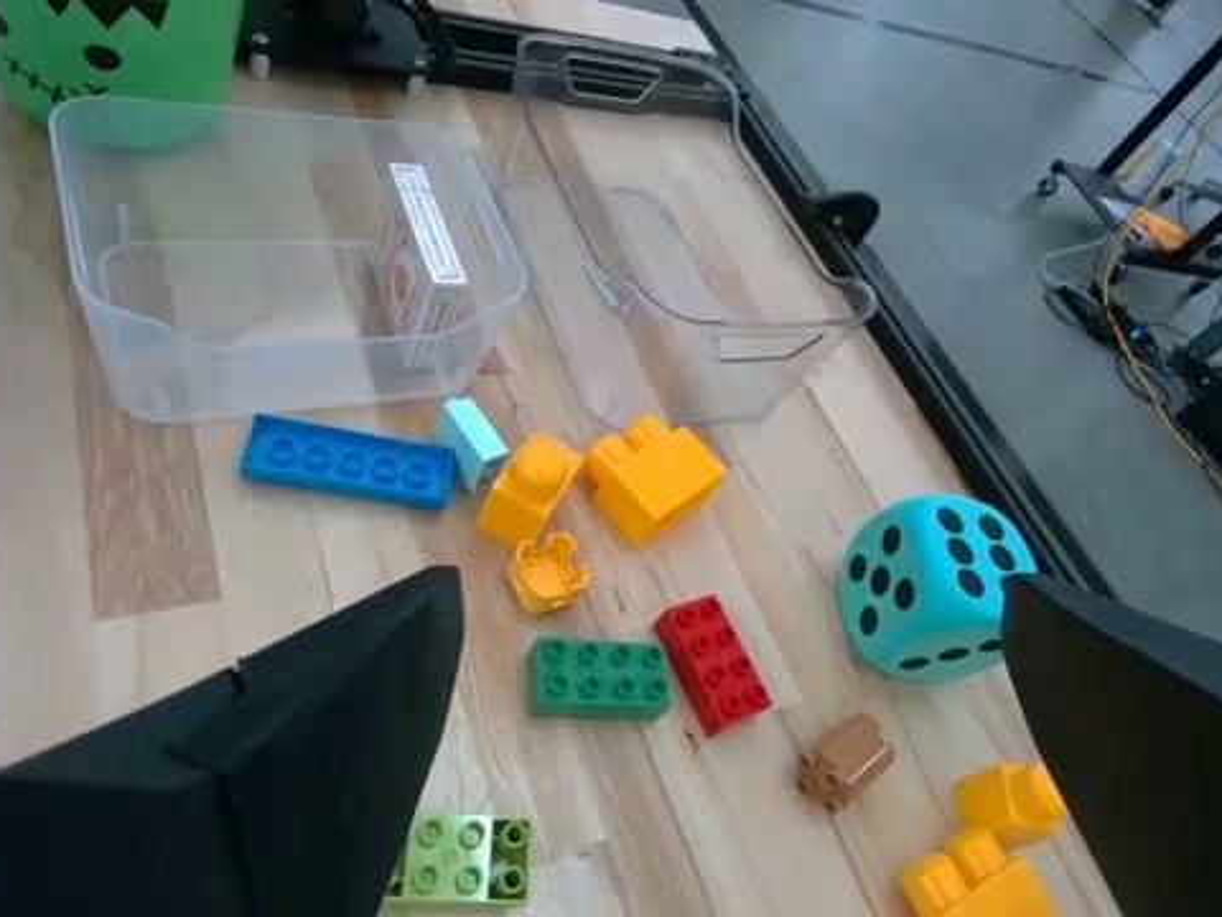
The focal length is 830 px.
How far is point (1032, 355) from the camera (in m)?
2.76
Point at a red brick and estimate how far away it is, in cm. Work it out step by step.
Position in the image: (716, 661)
Edge pixels: (680, 601), (740, 722)
Size in the image = √((740 − 680)² + (722 − 601)²) = 135 px
Real size ≈ 6.6 cm
Depth = focal length × real size ÷ size in the image = 830 × 6.6 ÷ 135 = 40.6 cm
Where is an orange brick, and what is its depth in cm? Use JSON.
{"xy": [655, 475], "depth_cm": 45.6}
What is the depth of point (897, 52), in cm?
396.8
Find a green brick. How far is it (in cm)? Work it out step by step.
Position in the image: (602, 673)
Edge pixels: (528, 678), (670, 678)
Size in the image = 670 − 528 = 142 px
Real size ≈ 6.8 cm
Depth = focal length × real size ÷ size in the image = 830 × 6.8 ÷ 142 = 39.7 cm
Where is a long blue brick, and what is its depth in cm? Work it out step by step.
Position in the image: (350, 462)
Edge pixels: (244, 446), (456, 479)
Size in the image = √((456 − 244)² + (479 − 446)²) = 215 px
Real size ≈ 10.0 cm
Depth = focal length × real size ÷ size in the image = 830 × 10.0 ÷ 215 = 38.6 cm
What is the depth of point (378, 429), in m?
0.44
